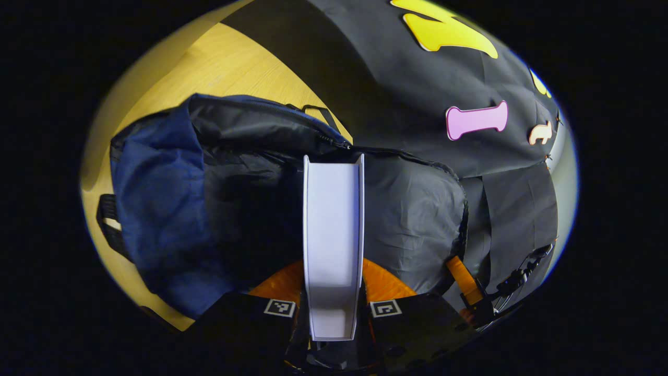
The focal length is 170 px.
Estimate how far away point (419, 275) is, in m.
0.15
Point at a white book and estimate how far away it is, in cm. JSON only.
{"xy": [333, 230], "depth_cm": 10.3}
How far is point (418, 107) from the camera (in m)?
0.37
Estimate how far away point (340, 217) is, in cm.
10.4
